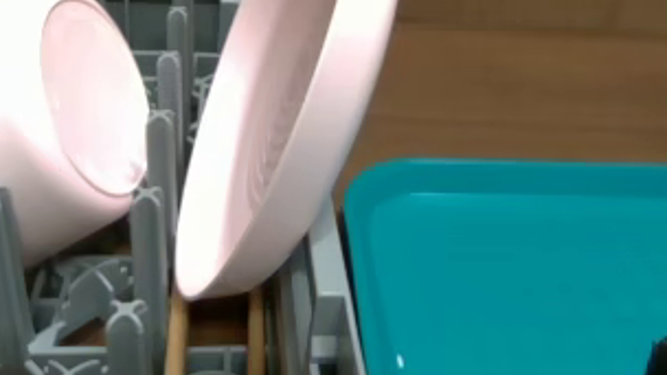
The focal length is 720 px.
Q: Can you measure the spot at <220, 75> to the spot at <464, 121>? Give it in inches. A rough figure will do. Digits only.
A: 8
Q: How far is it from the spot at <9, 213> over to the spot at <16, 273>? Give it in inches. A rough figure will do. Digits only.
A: 1
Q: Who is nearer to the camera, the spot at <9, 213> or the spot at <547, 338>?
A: spot at <9, 213>
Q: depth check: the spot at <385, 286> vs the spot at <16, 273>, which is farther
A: spot at <385, 286>
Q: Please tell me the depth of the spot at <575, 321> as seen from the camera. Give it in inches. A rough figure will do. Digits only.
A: 14
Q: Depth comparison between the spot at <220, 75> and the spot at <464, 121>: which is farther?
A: spot at <464, 121>
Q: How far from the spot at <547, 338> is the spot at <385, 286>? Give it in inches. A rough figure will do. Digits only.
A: 3
